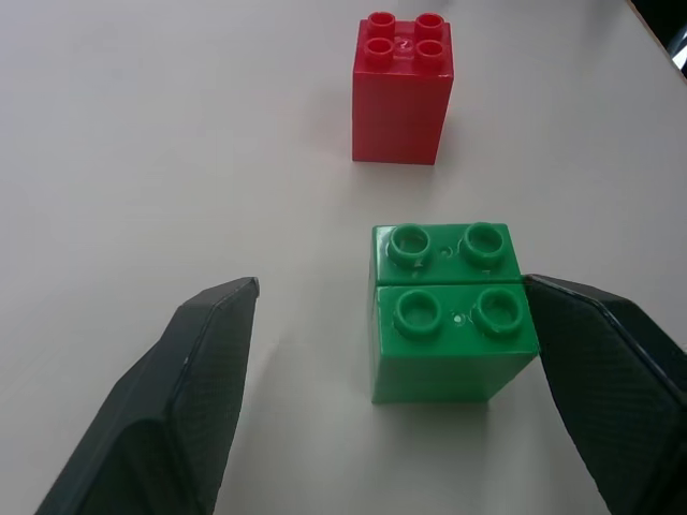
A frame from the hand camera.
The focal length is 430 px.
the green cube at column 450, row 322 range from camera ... 3.4 in
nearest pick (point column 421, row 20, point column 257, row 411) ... Point column 257, row 411
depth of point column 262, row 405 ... 4.4 in
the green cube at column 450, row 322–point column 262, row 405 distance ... 2.2 in
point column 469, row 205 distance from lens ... 5.8 in
